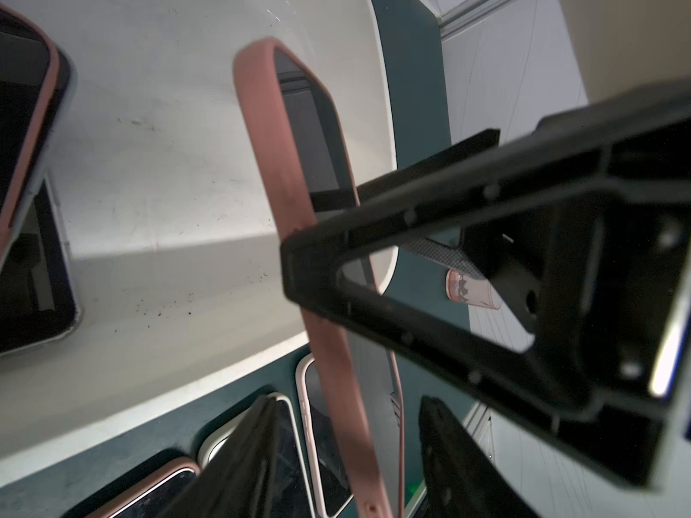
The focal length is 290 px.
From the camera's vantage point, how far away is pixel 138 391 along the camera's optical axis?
12.4cm

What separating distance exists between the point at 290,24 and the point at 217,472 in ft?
1.034

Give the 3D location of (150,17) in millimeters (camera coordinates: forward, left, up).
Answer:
(185, 126, 146)

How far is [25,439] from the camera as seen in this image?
0.322 ft

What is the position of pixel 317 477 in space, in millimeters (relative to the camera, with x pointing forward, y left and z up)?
(266, 25, -183)

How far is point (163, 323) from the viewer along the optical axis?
0.607 feet

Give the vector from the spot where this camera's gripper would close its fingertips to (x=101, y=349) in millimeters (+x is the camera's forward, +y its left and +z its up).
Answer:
(64, 134, 2)

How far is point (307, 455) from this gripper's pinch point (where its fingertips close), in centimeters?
20.2

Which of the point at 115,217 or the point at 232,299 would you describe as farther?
the point at 232,299

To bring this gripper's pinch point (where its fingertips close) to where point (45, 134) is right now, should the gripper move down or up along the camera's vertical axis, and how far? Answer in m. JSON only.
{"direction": "up", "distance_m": 0.099}

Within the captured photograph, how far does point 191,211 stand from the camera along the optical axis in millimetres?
201

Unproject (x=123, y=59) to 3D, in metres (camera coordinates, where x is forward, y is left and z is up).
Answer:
(0.174, 0.134, 0.113)

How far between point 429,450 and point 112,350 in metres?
0.172

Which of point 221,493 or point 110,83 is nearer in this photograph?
point 221,493

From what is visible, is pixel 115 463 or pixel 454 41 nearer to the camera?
pixel 115 463

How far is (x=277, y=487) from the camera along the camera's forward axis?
0.774 ft

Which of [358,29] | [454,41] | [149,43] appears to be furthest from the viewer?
[454,41]

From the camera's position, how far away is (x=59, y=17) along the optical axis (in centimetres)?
15.4

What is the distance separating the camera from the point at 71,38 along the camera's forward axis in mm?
157

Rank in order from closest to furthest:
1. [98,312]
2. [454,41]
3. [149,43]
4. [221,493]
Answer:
[221,493] < [98,312] < [149,43] < [454,41]

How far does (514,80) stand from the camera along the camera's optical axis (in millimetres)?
501

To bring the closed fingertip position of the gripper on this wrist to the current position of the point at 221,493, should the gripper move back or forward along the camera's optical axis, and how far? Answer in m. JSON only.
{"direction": "back", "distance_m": 0.034}

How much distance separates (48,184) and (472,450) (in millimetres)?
209

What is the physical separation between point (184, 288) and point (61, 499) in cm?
11.3

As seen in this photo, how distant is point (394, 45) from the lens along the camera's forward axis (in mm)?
421

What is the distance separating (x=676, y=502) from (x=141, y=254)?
2.651 ft

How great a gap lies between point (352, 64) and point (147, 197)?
19.5cm
